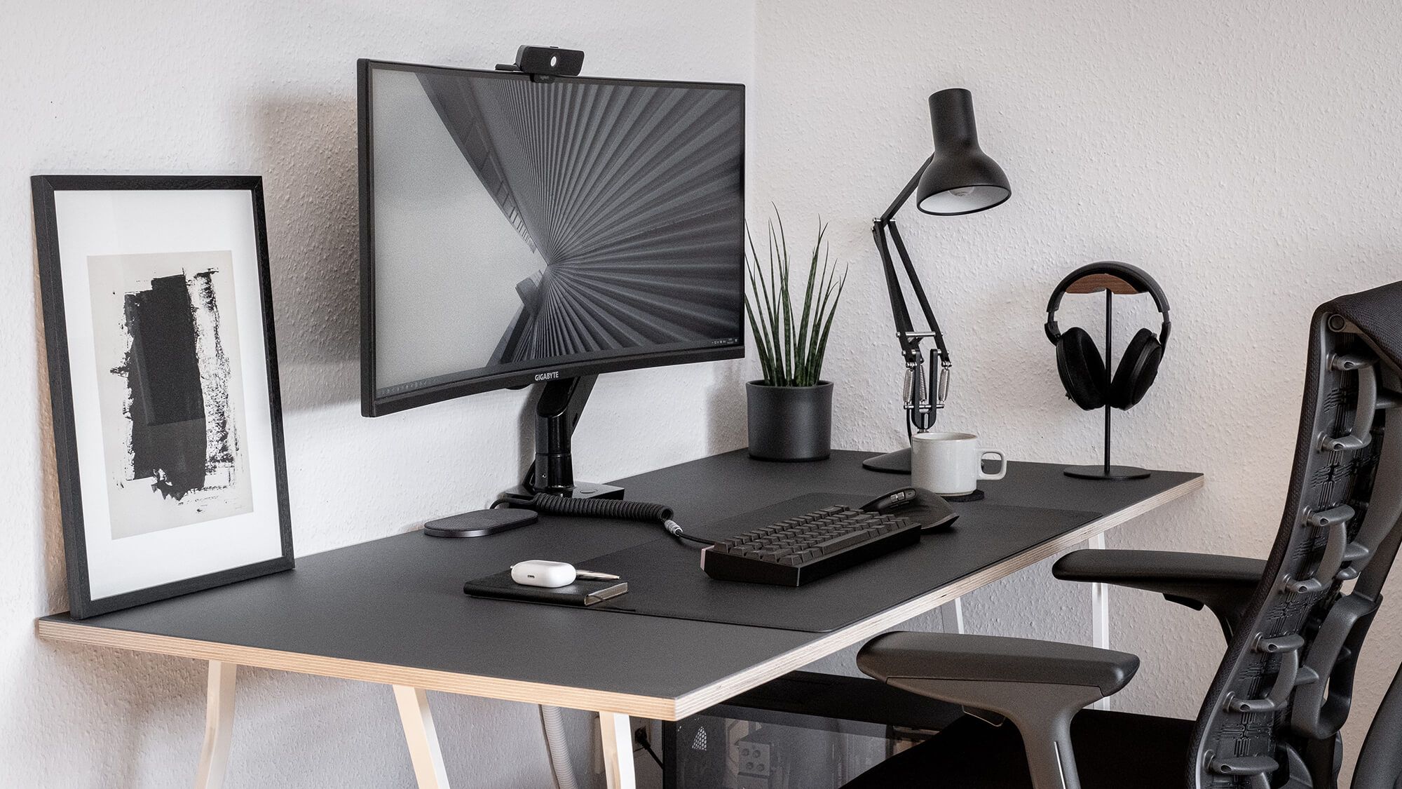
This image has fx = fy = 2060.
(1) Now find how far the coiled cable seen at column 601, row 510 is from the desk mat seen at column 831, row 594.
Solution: It's about 0.49 m.
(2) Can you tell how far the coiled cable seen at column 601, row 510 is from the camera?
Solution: The depth is 2.55 m.
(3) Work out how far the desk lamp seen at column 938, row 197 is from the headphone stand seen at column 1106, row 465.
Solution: About 0.44 m.
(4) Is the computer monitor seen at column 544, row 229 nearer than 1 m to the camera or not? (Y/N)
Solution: N
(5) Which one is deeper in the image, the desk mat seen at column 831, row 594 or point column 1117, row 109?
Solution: Point column 1117, row 109 sits farther back.
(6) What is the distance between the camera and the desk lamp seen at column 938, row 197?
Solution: I'd estimate 2.89 m.
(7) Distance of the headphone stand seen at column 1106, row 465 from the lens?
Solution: Approximately 2.84 m.
